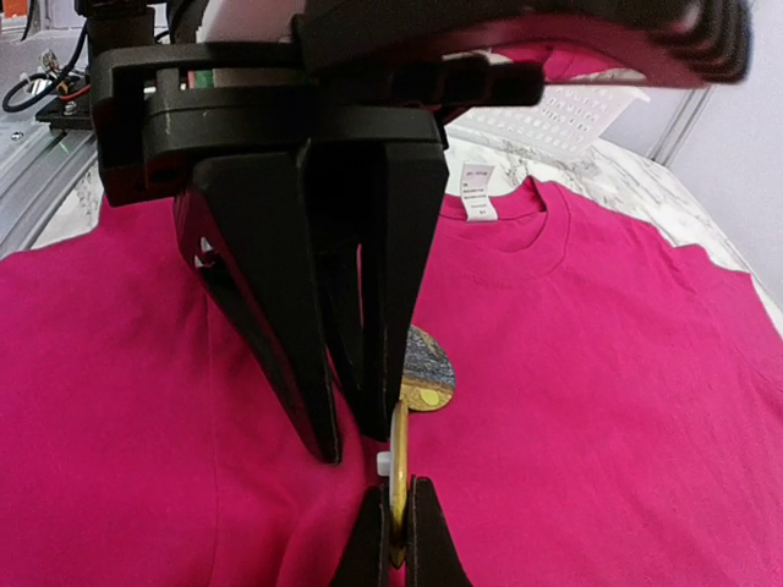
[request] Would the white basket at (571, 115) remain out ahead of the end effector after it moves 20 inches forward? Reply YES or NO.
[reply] NO
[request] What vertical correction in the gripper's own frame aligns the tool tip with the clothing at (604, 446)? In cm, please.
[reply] 4.9 centimetres down
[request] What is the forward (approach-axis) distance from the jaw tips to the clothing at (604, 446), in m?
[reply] about 0.055 metres
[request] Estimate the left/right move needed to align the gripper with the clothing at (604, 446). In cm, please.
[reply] 10.1 centimetres to the right
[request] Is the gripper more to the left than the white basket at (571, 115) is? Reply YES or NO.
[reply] YES
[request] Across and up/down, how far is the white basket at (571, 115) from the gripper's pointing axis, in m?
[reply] 0.177 metres to the right, then 0.085 metres up
